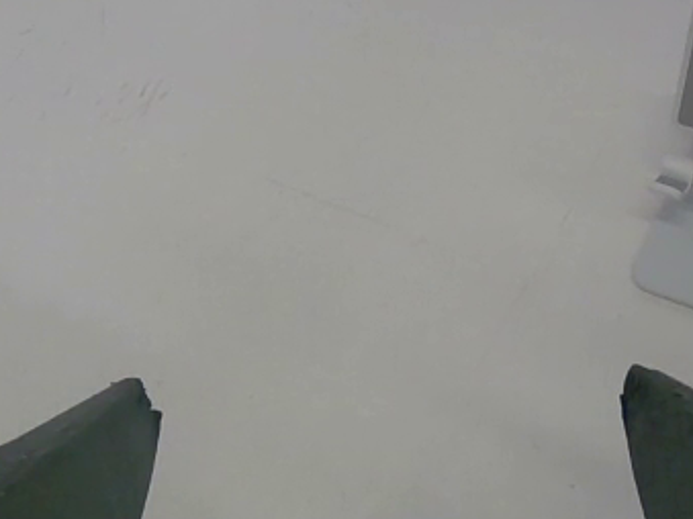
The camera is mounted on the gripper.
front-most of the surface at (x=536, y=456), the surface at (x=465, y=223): the surface at (x=536, y=456)
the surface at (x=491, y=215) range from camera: 0.434 m
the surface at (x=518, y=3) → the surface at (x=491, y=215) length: 0.156 m
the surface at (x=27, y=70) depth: 0.649 m
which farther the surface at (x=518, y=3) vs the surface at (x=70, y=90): the surface at (x=70, y=90)
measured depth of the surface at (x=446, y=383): 0.395 m
